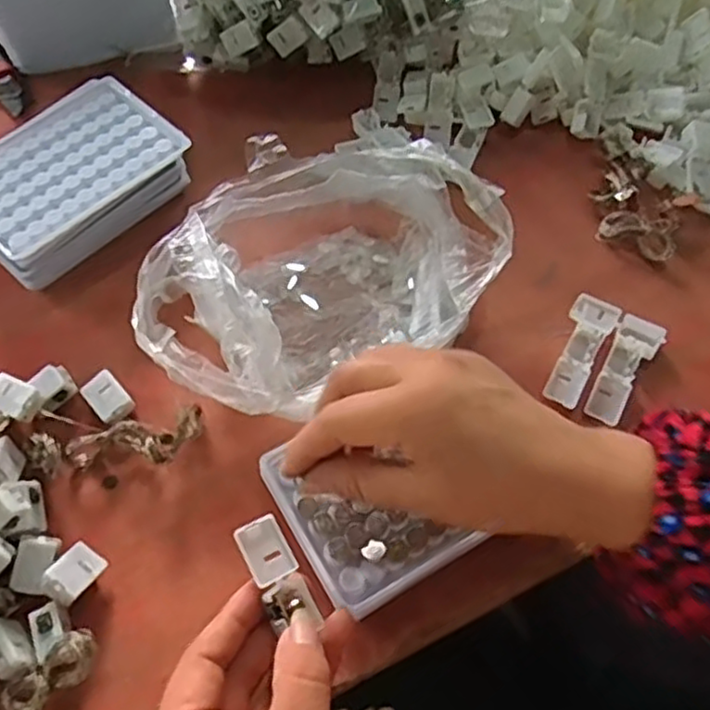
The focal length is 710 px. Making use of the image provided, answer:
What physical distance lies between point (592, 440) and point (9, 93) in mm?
485

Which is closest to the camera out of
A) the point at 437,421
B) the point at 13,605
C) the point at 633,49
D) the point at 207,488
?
the point at 437,421

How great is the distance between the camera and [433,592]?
356 mm

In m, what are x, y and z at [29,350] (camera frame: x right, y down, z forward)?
(-0.197, -0.003, 0.427)

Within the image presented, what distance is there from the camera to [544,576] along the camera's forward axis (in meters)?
0.36

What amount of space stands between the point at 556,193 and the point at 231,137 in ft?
0.79

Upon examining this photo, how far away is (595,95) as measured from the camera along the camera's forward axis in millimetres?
516

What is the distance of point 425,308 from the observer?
0.42m

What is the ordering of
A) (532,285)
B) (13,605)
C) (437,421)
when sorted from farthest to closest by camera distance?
(532,285) → (13,605) → (437,421)

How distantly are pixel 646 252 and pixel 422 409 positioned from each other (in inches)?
10.41

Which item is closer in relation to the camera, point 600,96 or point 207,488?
point 207,488

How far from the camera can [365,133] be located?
513 millimetres

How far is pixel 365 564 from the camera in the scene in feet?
1.13

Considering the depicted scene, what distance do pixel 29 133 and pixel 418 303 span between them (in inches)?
10.83

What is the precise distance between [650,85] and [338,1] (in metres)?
0.24

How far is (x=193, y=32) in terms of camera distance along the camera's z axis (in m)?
0.52

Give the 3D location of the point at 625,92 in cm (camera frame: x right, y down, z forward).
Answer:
(20.1, -19.5, 52.5)

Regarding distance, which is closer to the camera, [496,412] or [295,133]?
[496,412]

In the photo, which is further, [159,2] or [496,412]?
[159,2]

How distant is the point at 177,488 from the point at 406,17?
1.181 feet

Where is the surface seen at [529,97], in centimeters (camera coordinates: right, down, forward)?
(12.7, -18.7, 51.4)

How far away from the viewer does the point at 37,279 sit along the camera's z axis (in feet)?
1.43

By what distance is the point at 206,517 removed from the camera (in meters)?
0.38
